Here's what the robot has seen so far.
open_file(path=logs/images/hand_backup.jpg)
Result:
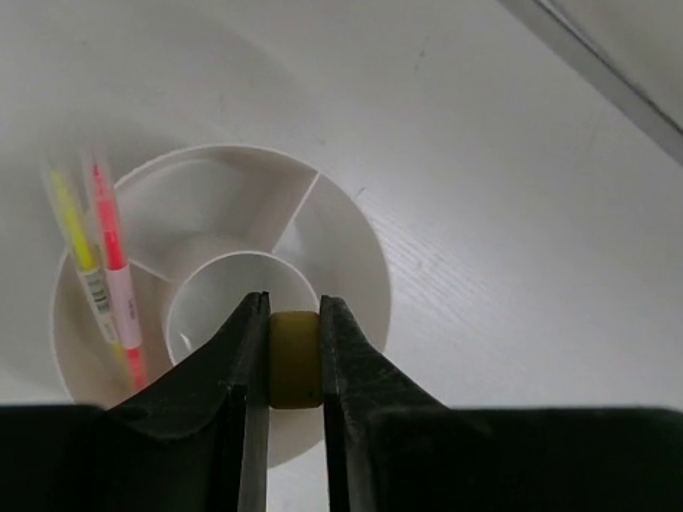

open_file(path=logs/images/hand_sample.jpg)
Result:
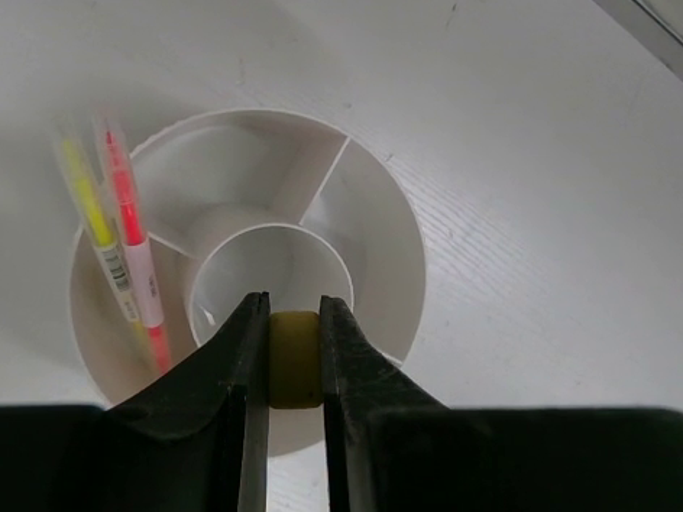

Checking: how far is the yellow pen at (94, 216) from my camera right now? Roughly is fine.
20 cm
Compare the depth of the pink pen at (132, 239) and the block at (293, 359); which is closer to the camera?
The block
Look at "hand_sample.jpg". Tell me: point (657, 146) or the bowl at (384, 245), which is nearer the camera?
The bowl at (384, 245)
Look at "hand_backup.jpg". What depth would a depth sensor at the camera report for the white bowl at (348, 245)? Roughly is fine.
27 cm
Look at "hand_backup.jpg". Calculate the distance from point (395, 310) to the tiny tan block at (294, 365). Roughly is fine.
26 cm
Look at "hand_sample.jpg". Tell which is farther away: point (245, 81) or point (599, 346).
Point (599, 346)
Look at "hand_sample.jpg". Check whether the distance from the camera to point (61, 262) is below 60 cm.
Yep
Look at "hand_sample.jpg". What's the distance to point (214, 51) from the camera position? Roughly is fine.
30 cm
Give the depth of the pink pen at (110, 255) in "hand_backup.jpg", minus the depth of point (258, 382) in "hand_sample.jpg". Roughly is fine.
11 cm
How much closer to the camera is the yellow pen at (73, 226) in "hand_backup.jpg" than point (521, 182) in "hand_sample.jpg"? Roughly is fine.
16 cm
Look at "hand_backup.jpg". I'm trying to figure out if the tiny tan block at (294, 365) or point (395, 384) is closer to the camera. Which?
Point (395, 384)
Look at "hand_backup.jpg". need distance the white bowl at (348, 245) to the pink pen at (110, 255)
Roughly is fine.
11 cm
